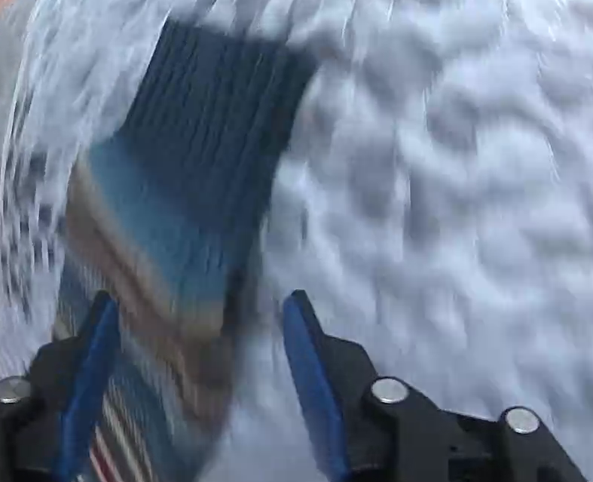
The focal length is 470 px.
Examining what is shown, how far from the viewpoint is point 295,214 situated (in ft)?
0.48

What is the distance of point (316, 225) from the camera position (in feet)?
0.47

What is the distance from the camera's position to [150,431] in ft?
0.70

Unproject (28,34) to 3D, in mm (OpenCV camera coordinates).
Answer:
(-238, -187, 338)

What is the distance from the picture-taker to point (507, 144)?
10.4 centimetres

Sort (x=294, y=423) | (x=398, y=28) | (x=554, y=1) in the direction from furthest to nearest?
1. (x=294, y=423)
2. (x=398, y=28)
3. (x=554, y=1)

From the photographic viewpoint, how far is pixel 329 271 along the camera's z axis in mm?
140

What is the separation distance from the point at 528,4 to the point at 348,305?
97 millimetres

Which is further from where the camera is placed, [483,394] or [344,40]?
[344,40]

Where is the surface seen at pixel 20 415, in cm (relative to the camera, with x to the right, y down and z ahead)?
(-4.6, 3.2, 6.7)

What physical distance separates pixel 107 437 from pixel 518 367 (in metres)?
0.23

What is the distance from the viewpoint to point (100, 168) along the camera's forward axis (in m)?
0.21

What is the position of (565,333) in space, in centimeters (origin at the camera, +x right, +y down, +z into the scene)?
(6.6, 2.3, 9.6)

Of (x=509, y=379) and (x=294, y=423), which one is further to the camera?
(x=294, y=423)

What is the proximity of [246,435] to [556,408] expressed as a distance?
4.47 inches

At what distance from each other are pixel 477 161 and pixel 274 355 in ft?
0.30

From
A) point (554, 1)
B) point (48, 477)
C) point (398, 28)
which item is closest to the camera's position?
point (48, 477)

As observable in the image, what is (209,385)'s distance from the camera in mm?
181

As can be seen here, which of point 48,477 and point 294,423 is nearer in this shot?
point 48,477

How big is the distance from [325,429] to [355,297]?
0.06 metres

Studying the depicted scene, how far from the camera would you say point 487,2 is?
0.338 ft

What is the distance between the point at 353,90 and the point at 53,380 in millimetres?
109

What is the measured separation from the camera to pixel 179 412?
0.20m
